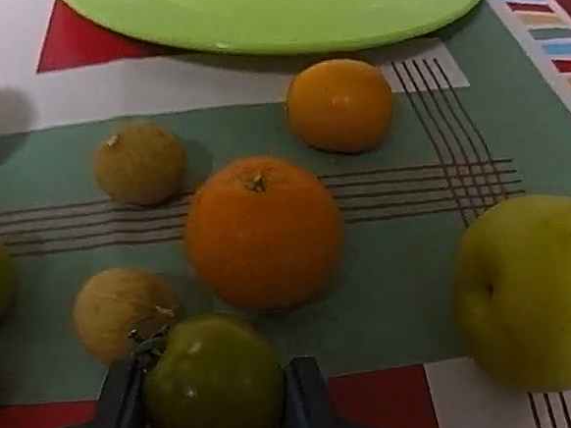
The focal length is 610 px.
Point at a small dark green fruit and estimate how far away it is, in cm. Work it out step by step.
Pixel: (216, 383)
Edges: (145, 383), (283, 383)
Span in pixels = 283 - 145 = 138 px
True span: about 2.6 cm
Depth = focal length * true span / span in pixels = 610 * 2.6 / 138 = 11.5 cm
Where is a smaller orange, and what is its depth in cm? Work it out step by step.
Pixel: (338, 105)
Edges: (284, 102), (393, 109)
Span in pixels = sqrt((393 - 284)^2 + (109 - 102)^2) = 109 px
True span: about 3.5 cm
Depth = focal length * true span / span in pixels = 610 * 3.5 / 109 = 19.6 cm
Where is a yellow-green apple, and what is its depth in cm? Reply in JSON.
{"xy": [547, 294], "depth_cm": 11.6}
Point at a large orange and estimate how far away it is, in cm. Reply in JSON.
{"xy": [265, 231], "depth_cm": 14.5}
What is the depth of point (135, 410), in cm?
10.5
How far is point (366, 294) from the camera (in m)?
0.166
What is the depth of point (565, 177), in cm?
18.8
